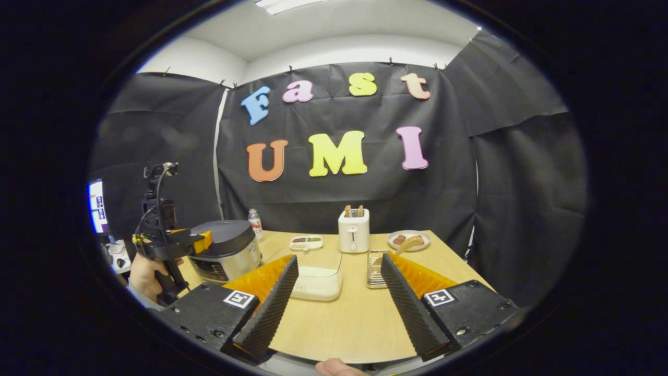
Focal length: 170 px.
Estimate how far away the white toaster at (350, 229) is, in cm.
70.2
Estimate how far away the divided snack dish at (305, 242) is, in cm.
81.5
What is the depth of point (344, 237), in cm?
66.2
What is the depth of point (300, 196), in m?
1.05
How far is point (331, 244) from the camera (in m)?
0.77
